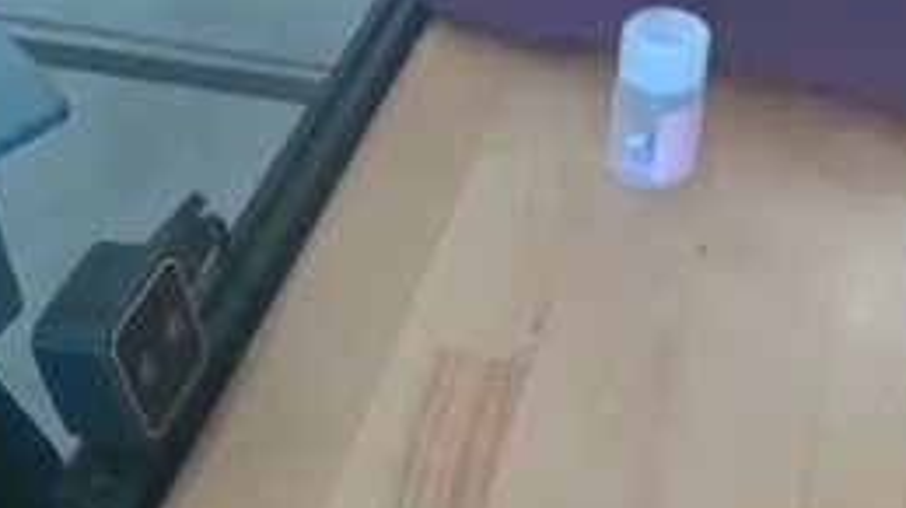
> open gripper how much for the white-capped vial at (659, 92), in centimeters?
~3.3cm
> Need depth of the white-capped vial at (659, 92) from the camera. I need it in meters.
~0.411m
